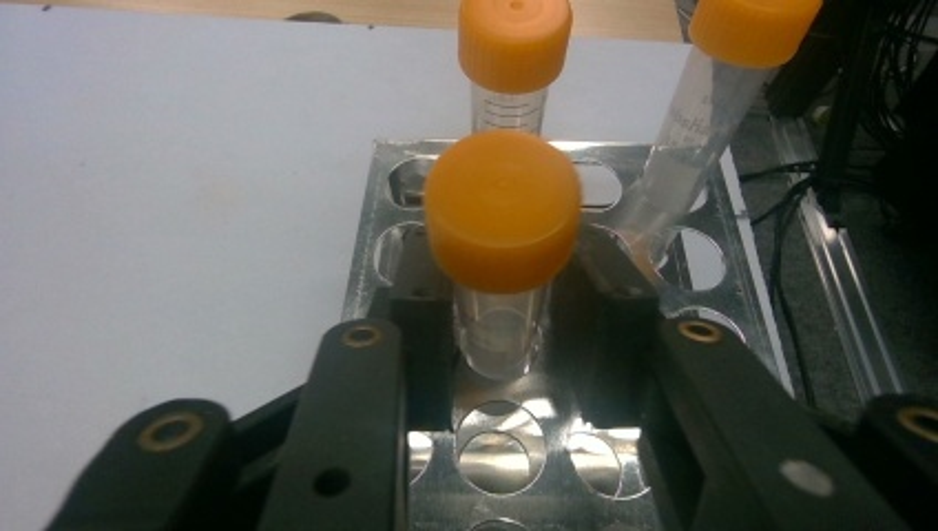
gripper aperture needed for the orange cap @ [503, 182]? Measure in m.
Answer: 0.017 m
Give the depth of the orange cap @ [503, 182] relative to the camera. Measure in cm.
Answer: 5.5 cm
